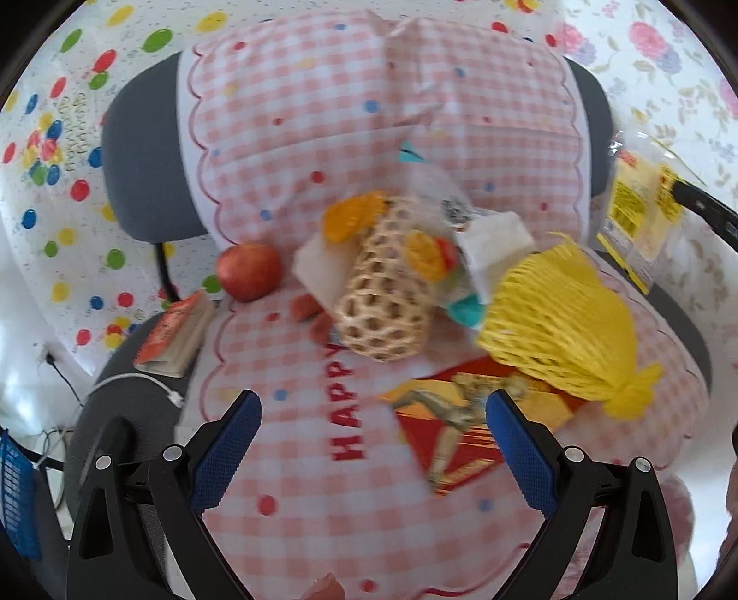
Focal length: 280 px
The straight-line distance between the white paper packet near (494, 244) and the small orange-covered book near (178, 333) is 12.6in.
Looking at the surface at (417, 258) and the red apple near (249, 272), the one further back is the red apple near (249, 272).
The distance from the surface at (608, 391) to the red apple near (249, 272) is 14.3in.
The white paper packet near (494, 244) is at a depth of 9.1in.
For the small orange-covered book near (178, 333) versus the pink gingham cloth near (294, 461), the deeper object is the small orange-covered book.
